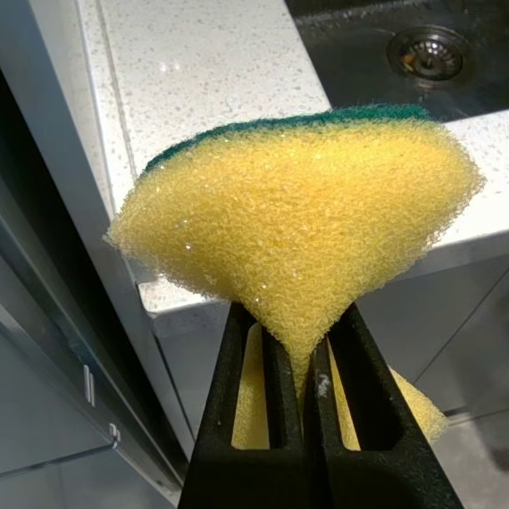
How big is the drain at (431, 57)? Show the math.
Real span ≈ 10.8 cm
Endpoints: (388, 57), (471, 57)
Span in the image = 471 − 388 = 83 px
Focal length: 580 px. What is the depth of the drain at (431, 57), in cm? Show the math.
Distance from the camera = focal length × real span / span in the image = 580 × 10.8 / 83 = 75.5 cm
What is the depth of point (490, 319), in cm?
61.5
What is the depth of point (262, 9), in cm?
46.8
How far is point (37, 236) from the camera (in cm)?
27.8
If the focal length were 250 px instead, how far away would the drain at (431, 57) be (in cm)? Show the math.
Distance from the camera = focal length × real span / span in the image = 250 × 10.8 / 83 = 32.5 cm
